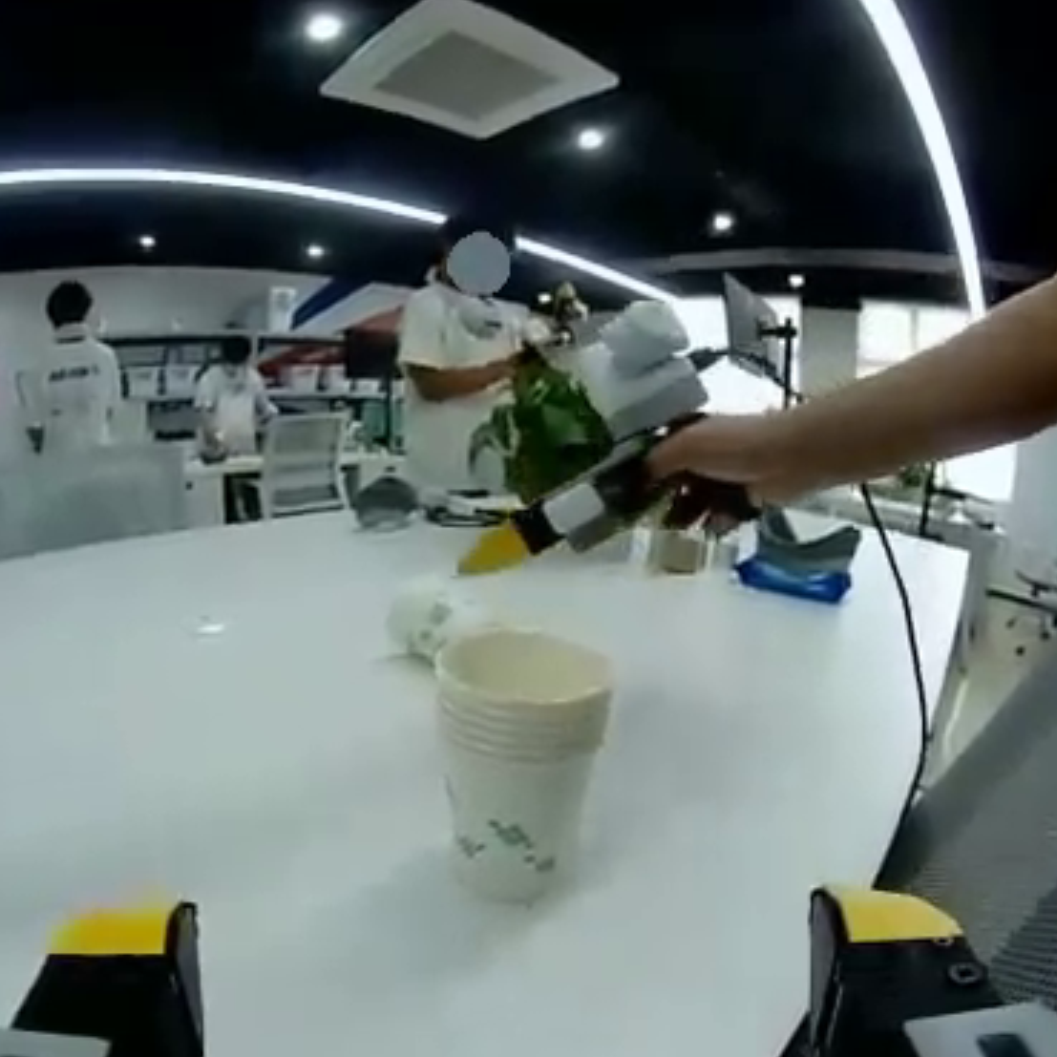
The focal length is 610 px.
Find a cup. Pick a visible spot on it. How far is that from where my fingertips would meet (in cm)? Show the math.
Where the fingertips would meet: at (487, 851), depth ≈ 12.4 cm
Cup: at (517, 837), depth ≈ 23.9 cm
Forward = object depth - fingertip depth = 23.9 - 12.4 = 11.5 cm
Right of the fingertips ≈ 1.0 cm
Down from the fingertips ≈ 4.0 cm
Total distance = √(forward² + right² + down²) = √(11.5² + 1.0² + 4.0²) = 12.2 cm
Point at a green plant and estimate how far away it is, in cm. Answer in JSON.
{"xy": [548, 436], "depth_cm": 83.6}
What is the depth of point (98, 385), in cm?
185.0
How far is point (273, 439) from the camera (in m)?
2.85
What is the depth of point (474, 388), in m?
1.63
